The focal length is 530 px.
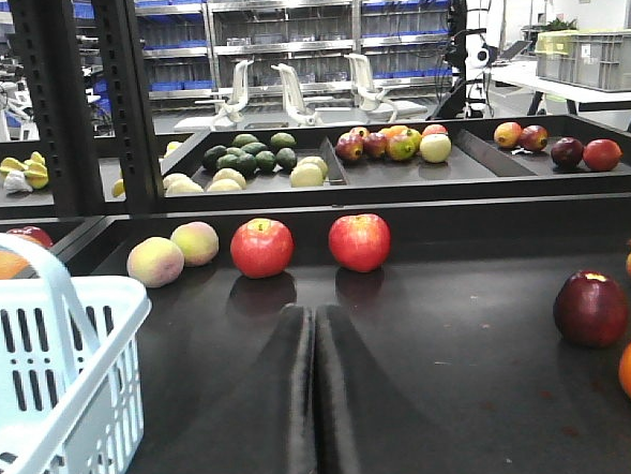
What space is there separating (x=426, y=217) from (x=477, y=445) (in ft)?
1.608

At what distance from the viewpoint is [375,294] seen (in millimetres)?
767

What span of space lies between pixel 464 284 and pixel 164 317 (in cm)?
42.8

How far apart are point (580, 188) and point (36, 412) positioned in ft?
3.097

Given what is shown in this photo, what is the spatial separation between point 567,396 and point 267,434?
0.552m

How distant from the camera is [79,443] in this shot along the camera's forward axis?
1.203 feet

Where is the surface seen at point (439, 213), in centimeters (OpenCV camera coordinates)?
(21.5, -4.0, 92.0)

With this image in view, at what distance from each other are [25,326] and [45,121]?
0.520 metres

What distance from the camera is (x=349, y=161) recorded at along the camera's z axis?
147.3 cm

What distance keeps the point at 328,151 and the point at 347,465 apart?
1.456 m

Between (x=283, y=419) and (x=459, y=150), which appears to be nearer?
(x=283, y=419)

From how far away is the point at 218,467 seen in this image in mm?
62

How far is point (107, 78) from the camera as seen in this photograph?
87.5cm

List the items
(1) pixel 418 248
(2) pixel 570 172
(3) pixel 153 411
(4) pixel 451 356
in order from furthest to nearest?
(2) pixel 570 172 → (1) pixel 418 248 → (4) pixel 451 356 → (3) pixel 153 411

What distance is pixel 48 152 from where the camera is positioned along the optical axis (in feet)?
3.046

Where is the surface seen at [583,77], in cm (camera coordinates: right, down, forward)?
(112.8, -67.3, 223.3)

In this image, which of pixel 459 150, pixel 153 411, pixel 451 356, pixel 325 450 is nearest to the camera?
pixel 325 450

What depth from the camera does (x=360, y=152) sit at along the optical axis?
4.799 ft

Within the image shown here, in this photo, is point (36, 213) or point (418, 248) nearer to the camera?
point (418, 248)

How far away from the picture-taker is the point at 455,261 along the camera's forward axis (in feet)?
2.823

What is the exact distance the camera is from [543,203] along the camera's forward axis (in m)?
0.909

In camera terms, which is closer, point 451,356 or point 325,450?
point 325,450

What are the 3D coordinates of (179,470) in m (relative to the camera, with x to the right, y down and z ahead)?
(-0.015, 0.026, 0.061)
